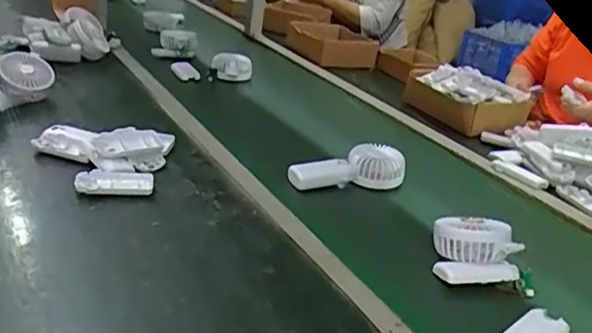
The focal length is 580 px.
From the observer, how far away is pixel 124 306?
549 mm

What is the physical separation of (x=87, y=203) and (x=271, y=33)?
990 millimetres

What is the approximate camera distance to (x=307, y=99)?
1280 millimetres

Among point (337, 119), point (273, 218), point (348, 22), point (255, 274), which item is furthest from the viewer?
point (348, 22)

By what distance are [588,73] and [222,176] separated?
101.9 centimetres

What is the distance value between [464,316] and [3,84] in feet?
2.505

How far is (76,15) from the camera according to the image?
1249 millimetres

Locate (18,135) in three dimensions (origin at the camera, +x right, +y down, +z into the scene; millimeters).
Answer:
(-399, -45, 828)

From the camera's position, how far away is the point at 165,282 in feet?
1.921

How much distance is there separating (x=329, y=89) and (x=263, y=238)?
0.717 metres

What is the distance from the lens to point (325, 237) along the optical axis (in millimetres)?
842

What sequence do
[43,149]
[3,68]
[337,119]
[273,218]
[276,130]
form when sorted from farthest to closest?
[337,119]
[276,130]
[3,68]
[43,149]
[273,218]

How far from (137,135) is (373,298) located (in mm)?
429

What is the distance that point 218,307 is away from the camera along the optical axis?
1.830 ft

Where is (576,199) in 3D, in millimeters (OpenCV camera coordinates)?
(441, 52, 907)

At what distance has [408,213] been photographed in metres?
0.872

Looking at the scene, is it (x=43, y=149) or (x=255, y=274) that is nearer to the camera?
(x=255, y=274)

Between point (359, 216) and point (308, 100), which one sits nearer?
point (359, 216)

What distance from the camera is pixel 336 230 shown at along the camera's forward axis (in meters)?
0.849

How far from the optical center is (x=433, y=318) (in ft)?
2.209

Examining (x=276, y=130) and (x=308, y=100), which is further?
(x=308, y=100)

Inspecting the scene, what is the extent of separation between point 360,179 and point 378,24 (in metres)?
1.257

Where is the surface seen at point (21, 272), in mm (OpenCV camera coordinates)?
(-273, 106, 574)
